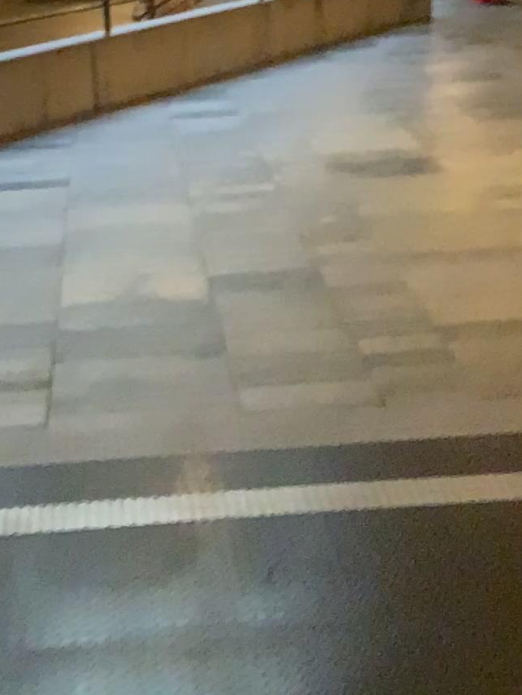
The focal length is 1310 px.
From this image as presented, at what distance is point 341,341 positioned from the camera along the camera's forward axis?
15.0 feet

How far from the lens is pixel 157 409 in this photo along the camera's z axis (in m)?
4.11

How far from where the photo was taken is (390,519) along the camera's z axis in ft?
11.1

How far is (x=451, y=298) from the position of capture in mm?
4892

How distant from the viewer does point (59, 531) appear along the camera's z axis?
3.33m

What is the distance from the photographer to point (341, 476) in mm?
3608
